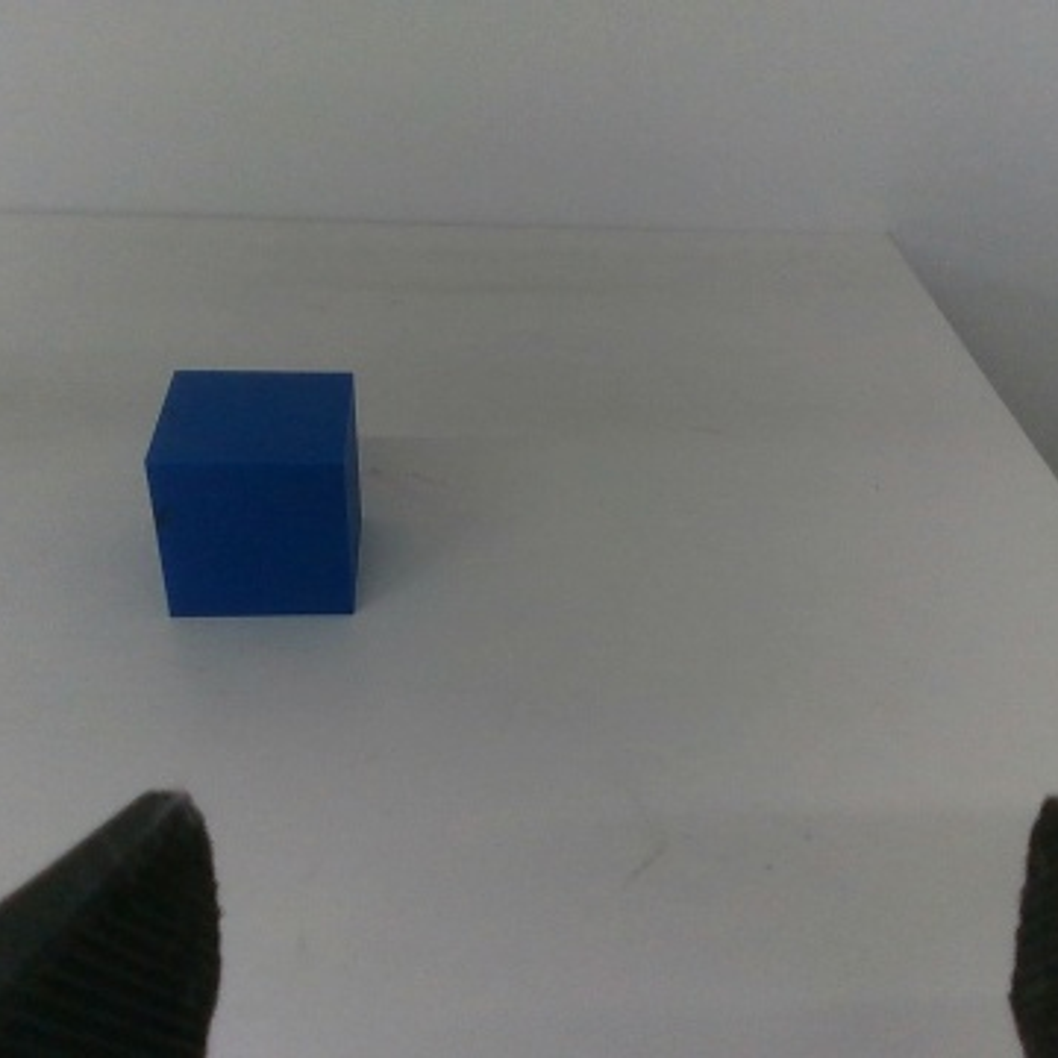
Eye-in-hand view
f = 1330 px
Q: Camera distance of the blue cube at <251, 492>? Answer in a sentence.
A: The camera sees the blue cube at <251, 492> at a depth of 0.358 m.
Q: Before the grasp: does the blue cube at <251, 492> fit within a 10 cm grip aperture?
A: Yes.
